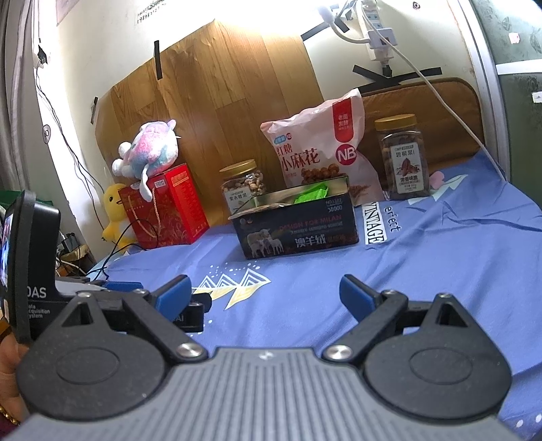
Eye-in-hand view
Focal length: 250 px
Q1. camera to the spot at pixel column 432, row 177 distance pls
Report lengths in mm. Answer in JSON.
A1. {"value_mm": 472}

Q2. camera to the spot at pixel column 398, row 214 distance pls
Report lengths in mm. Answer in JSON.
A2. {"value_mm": 400}

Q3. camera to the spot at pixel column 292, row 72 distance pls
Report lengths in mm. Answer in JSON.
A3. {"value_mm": 514}

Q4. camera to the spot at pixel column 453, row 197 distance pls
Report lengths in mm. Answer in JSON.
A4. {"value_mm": 341}

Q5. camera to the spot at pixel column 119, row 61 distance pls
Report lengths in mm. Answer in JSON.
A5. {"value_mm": 610}

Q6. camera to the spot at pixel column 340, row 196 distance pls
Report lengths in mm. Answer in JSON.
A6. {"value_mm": 361}

